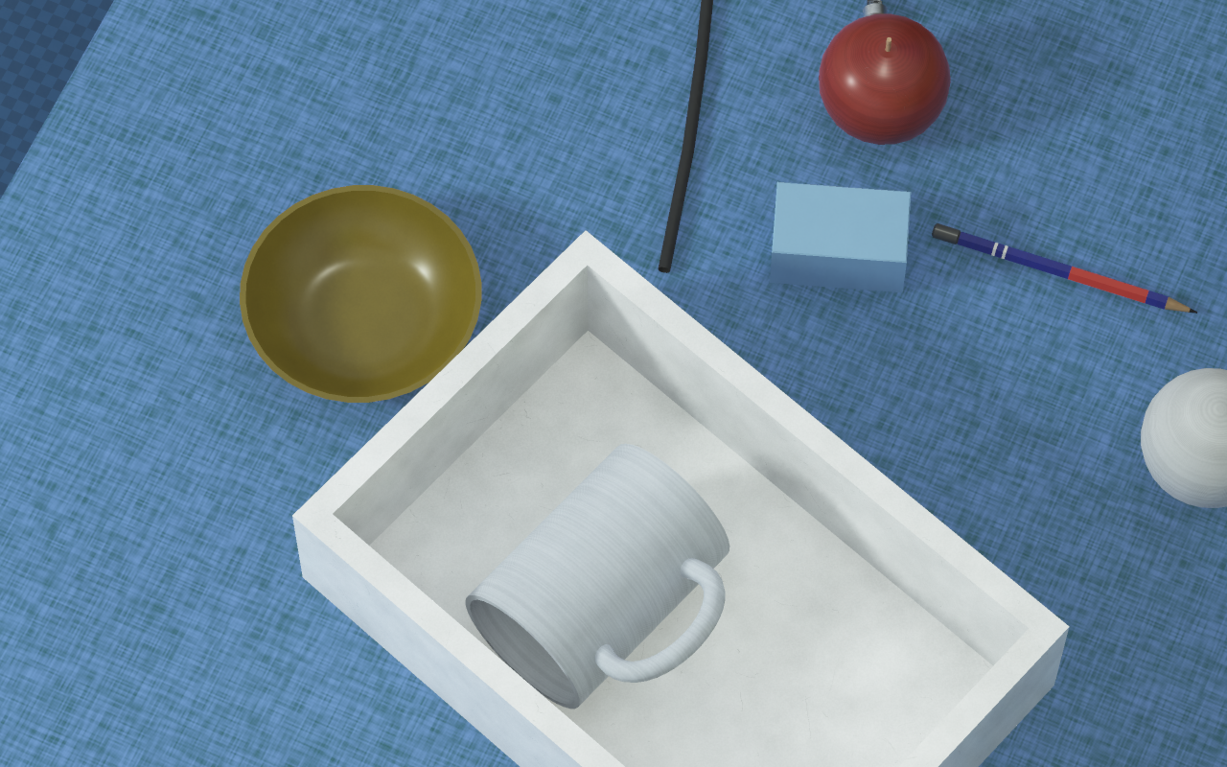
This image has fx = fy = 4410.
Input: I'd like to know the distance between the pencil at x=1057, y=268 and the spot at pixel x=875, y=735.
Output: about 0.9 ft
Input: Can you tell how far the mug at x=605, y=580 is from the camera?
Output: about 6.6 ft
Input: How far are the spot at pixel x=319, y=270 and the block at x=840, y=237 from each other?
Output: about 0.8 ft
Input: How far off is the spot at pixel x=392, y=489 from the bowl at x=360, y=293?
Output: about 0.4 ft
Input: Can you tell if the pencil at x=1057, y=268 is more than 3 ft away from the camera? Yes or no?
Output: yes
